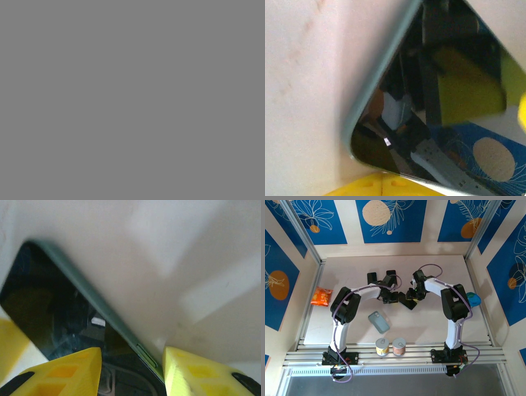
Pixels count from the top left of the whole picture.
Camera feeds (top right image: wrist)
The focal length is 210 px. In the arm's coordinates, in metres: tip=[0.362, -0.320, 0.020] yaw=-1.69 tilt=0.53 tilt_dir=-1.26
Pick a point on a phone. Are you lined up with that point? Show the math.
Phone: pixel (436, 100)
Where the gripper would land: (381, 183)
Offset right in the picture ≈ 0.021 m
Offset up in the picture ≈ 0.037 m
Picture right, in the arm's axes = (cos(yaw), sin(yaw)) = (cos(-1.69), sin(-1.69)) = (-0.119, -0.993)
Picture up, in the arm's axes = (-sin(yaw), cos(yaw)) = (0.993, -0.119)
Move = offset right × picture right + offset up × picture up = 0.021 × (-0.119, -0.993) + 0.037 × (0.993, -0.119) = (0.034, -0.025) m
Goal = tip + move = (0.362, -0.320) + (0.034, -0.025) = (0.396, -0.345) m
Length of the move = √(0.034² + (-0.025)²) = 0.042 m
Lined up (within 0.02 m)? 0.042 ≥ 0.02, so no
